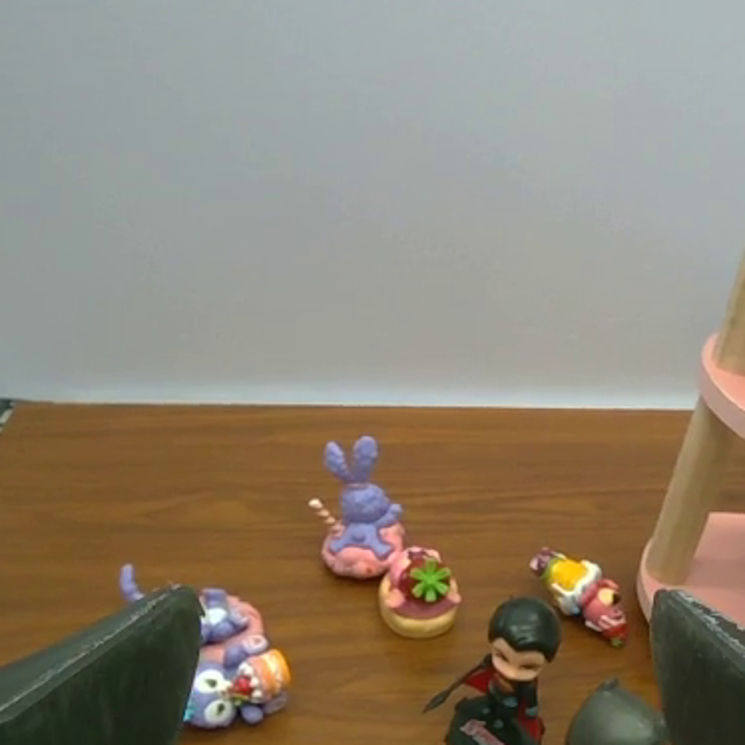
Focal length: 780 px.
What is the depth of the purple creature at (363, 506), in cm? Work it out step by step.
Physical span ≈ 7.7 cm
Edges: (362, 437), (364, 546)
Apparent span = √((364 - 362)² + (546 - 437)²) = 109 px
Depth = focal length · physical span / apparent span = 780 · 7.7 / 109 = 55.1 cm
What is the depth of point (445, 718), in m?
0.46
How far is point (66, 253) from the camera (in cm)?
63.9
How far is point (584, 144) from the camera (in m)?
0.65
